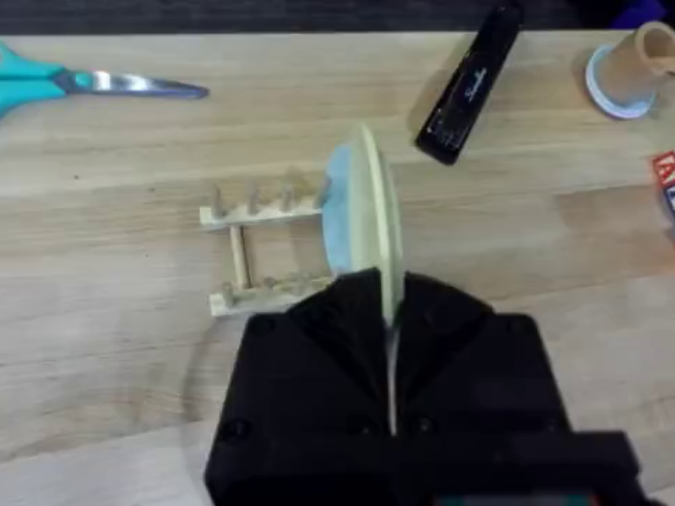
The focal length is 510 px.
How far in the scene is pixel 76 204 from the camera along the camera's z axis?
0.400 m

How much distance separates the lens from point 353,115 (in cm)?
45.5

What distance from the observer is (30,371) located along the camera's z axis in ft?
1.212

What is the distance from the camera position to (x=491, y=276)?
0.439 meters

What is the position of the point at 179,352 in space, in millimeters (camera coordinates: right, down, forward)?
(-114, 72, 387)

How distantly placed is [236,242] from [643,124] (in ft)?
1.402

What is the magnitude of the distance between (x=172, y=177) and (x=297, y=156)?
10.0 centimetres

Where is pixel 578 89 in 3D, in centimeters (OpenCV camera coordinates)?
(24.7, -16.8, 50.4)

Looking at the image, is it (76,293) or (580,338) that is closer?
(76,293)

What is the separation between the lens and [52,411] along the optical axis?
0.366 meters

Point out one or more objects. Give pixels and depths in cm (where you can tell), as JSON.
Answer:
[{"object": "thin pale yellow plate", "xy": [377, 211]}, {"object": "little dowel-peg dish rack", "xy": [256, 253], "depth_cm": 41.1}]

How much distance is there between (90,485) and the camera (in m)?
0.358

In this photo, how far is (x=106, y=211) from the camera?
0.402m

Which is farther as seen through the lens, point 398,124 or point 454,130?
point 398,124

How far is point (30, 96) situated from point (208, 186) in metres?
0.143

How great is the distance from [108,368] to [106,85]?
0.218m

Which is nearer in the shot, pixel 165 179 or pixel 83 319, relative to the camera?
pixel 83 319

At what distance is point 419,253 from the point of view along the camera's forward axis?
0.433 metres
